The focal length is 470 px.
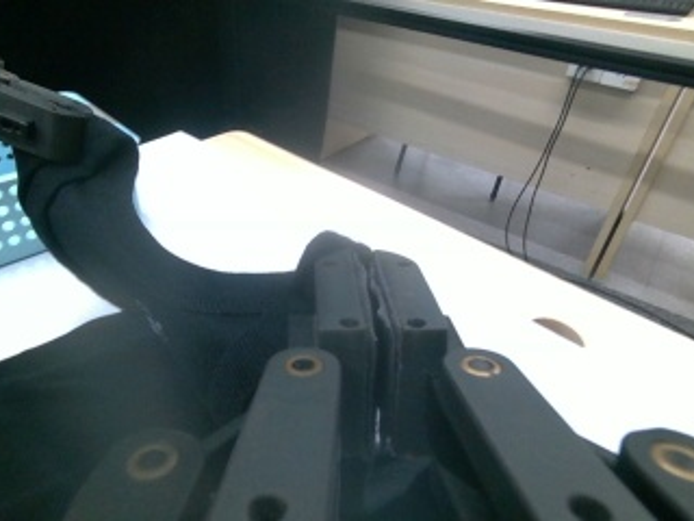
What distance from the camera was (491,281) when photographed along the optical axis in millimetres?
476

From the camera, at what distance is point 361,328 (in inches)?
3.11

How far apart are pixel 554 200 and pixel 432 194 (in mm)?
484

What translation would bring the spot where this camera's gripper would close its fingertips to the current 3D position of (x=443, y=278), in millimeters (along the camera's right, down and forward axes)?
(85, 11, 325)

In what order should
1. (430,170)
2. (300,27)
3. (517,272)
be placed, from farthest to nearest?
(430,170), (300,27), (517,272)

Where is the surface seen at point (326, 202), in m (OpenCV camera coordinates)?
(-0.026, -0.070, 0.575)

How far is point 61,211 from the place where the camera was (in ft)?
0.708

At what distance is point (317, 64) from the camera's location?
1346mm

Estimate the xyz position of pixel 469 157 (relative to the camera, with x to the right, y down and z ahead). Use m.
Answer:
(0.403, -0.342, 1.584)

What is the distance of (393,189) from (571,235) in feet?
2.233

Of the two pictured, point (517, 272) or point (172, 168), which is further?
point (172, 168)

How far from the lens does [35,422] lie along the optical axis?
11.56 inches

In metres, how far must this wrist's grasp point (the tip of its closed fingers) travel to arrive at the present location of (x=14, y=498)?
0.272

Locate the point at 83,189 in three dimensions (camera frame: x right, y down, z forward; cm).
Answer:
(-12.4, -3.3, 21.3)

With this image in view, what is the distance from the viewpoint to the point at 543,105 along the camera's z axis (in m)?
1.372

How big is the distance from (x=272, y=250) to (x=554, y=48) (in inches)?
31.52

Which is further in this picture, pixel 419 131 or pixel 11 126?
pixel 419 131

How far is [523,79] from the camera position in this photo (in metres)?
1.367

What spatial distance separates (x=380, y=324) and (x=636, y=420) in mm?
323

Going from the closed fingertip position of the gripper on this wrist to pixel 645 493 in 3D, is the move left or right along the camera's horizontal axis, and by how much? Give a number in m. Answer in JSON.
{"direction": "right", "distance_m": 0.030}

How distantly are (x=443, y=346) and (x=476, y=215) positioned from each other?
1815mm

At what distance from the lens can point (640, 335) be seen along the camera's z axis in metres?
0.428

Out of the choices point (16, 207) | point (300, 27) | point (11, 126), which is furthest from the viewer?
point (300, 27)

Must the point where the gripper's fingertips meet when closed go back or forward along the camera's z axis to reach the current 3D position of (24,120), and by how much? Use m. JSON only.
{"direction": "forward", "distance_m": 0.086}

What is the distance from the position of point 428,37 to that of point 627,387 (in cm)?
137.0

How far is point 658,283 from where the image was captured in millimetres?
1559

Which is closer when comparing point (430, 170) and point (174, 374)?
point (174, 374)
